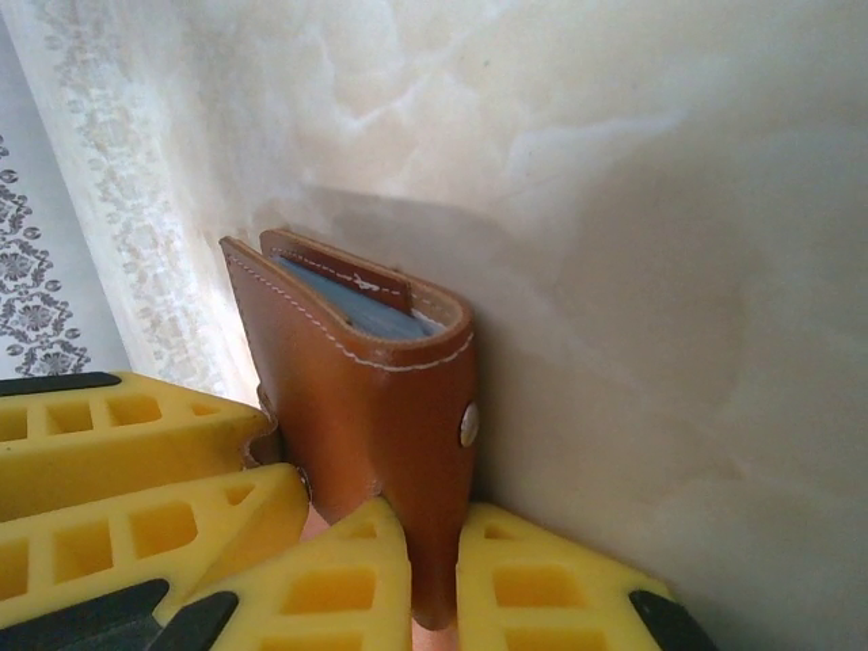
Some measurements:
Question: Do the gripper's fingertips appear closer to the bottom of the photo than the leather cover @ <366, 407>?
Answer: Yes.

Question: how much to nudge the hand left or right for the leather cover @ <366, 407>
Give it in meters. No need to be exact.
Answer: I'd say 0.01 m left.

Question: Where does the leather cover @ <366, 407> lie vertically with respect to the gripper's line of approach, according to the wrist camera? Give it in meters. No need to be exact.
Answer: The leather cover @ <366, 407> is 0.03 m up.

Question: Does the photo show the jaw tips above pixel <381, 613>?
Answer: Yes.

